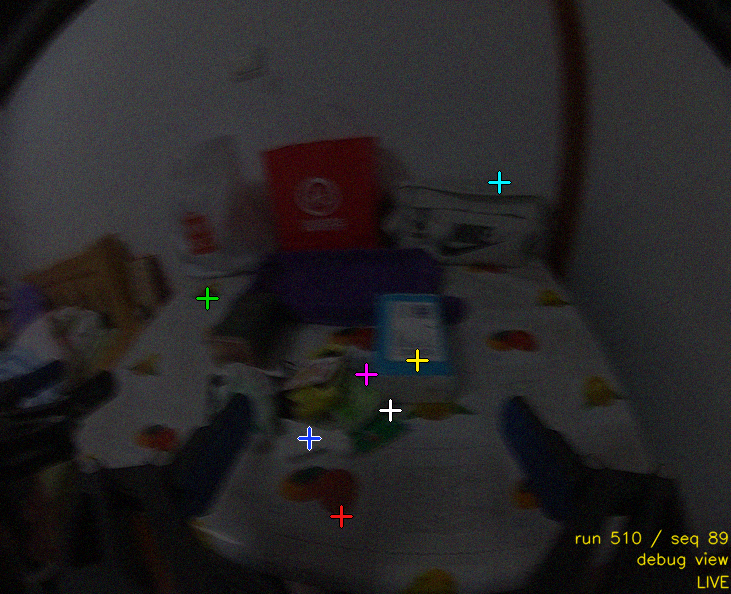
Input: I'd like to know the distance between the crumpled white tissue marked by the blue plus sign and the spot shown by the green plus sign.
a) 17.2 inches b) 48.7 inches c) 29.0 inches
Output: a
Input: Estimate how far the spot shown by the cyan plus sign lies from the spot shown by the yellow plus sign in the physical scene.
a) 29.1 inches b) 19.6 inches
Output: b
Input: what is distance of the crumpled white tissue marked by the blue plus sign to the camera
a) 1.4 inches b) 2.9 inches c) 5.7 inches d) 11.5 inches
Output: d
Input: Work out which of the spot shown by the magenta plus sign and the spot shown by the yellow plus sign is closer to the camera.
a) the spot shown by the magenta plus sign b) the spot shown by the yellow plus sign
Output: b
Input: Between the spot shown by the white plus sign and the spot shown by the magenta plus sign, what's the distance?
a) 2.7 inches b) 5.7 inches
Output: a
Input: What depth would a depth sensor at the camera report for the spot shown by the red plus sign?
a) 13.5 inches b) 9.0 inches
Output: b
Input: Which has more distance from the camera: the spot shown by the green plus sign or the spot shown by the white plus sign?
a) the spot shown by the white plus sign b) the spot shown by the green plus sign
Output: b
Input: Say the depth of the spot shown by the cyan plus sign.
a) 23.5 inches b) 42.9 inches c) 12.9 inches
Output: a
